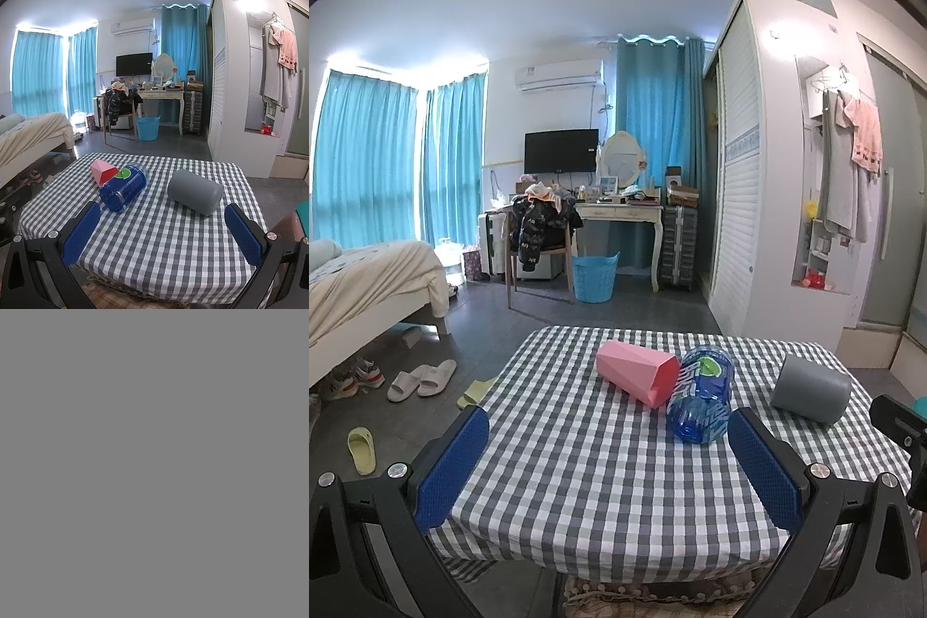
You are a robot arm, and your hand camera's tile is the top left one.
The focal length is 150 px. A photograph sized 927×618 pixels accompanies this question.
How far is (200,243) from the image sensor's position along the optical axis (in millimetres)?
217

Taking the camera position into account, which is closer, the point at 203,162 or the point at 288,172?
the point at 203,162

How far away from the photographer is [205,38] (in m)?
1.89

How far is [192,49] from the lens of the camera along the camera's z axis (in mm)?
2101

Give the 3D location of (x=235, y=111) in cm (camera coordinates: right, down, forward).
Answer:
(63.3, -34.9, 101.7)

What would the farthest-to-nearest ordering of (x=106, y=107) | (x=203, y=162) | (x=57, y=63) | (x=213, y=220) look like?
1. (x=57, y=63)
2. (x=106, y=107)
3. (x=203, y=162)
4. (x=213, y=220)

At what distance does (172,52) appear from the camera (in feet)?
7.25

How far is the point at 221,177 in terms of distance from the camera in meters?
0.40

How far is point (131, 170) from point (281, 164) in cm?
151.4

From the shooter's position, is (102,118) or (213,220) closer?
(213,220)

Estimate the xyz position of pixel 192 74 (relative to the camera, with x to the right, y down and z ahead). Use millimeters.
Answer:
(640, -1392, 2271)

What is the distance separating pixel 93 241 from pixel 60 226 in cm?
8.8

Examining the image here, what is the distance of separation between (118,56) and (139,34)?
23.92 inches

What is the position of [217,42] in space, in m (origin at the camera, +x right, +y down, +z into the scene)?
(0.690, -1.290, 1.228)

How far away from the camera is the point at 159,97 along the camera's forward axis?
2.21 m

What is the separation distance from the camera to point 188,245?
216 millimetres

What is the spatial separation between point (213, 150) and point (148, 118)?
105.7 cm

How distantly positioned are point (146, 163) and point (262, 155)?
116.5 centimetres

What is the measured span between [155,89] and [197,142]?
3.507ft

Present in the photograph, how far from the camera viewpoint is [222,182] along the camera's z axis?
374mm

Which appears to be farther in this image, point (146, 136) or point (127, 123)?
point (127, 123)

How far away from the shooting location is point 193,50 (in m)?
2.10

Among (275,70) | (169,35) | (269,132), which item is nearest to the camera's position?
(275,70)
